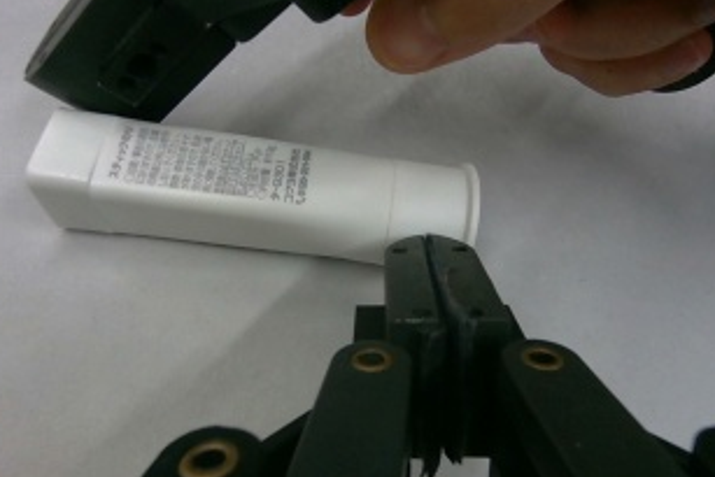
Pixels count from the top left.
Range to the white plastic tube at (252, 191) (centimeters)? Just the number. 10.8
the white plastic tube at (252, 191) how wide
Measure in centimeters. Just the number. 2.5
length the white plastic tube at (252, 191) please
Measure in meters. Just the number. 0.093
